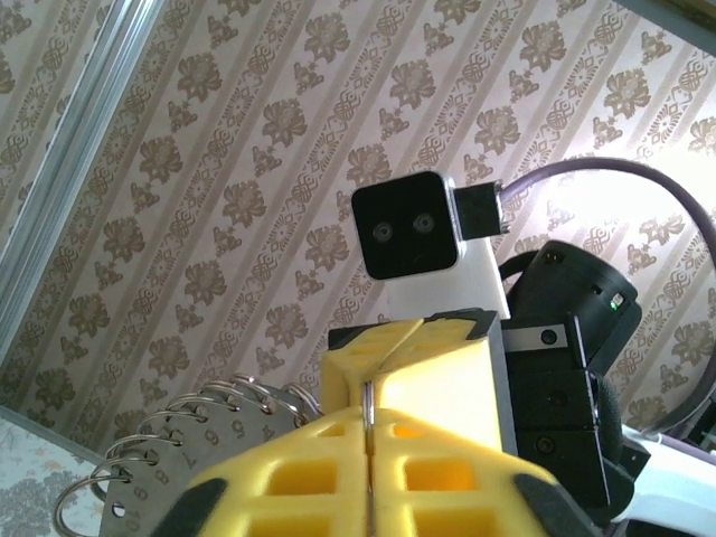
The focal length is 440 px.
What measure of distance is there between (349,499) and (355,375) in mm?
44

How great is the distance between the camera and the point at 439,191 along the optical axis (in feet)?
0.581

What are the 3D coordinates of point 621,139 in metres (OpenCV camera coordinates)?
(0.382, -0.191, 0.634)

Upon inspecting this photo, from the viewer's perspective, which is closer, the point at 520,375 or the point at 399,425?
the point at 399,425

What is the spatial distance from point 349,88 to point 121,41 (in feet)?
1.082

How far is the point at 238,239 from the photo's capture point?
0.661 m

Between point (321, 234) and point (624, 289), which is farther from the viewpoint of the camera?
point (321, 234)

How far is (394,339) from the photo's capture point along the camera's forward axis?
13.3cm

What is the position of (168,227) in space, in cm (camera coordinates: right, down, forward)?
(-29.5, -6.3, 66.1)

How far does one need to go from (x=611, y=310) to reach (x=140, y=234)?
0.646 meters

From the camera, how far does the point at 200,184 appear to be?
65.3 centimetres

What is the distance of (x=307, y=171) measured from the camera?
648mm

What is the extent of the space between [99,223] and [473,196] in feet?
2.171

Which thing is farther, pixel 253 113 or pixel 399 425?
pixel 253 113

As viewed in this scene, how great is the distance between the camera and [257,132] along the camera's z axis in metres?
0.644

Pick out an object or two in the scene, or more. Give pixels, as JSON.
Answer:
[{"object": "numbered metal strip", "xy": [145, 492]}]

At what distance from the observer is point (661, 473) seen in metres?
0.291

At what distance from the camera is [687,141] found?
0.633 meters
